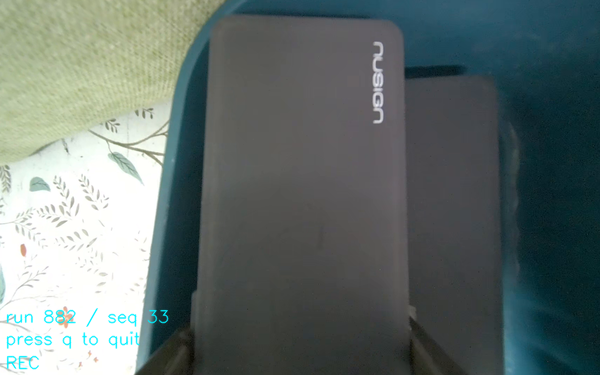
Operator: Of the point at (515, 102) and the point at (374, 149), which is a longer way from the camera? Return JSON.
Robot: {"estimate": "point at (515, 102)"}
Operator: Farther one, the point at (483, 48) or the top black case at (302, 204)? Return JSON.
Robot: {"estimate": "point at (483, 48)"}
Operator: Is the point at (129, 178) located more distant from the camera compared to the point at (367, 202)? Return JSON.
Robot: {"estimate": true}
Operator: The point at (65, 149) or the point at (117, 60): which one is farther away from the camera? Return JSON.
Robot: {"estimate": "point at (65, 149)"}
